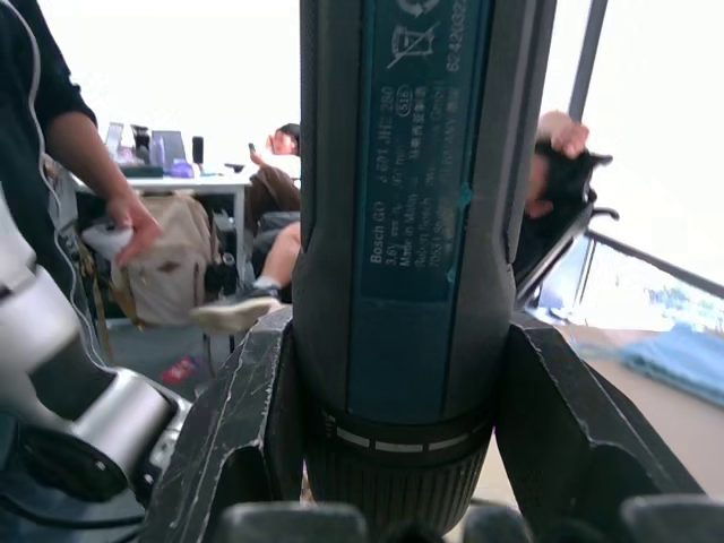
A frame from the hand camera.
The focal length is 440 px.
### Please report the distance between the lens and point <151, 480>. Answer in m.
0.289m

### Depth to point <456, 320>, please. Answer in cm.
6.6cm

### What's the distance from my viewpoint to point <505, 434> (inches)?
3.2in

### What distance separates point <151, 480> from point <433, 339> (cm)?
29.7cm

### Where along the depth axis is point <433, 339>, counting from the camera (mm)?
67mm

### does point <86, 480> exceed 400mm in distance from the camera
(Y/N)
N

